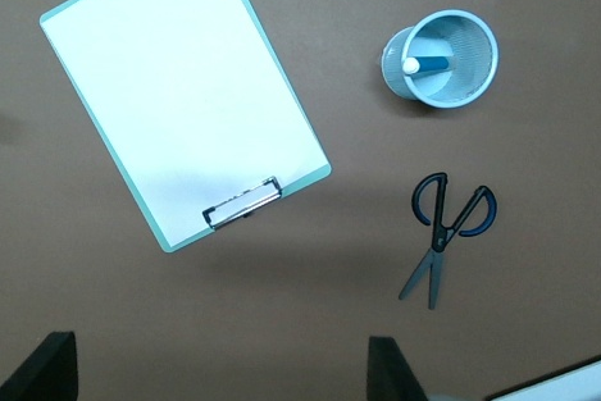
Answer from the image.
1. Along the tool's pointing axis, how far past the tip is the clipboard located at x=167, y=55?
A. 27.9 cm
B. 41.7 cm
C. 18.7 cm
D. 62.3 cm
B
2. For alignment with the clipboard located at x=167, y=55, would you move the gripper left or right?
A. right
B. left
B
